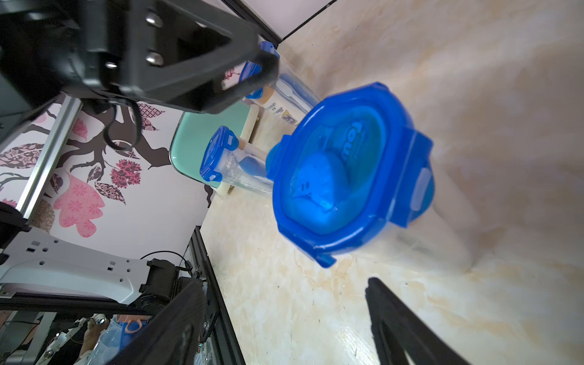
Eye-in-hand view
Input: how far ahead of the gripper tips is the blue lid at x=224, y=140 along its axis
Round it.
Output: 24 cm
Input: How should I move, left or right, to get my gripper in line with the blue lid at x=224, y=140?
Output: left
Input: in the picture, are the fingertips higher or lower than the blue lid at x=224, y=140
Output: lower
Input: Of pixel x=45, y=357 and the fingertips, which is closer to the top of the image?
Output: the fingertips
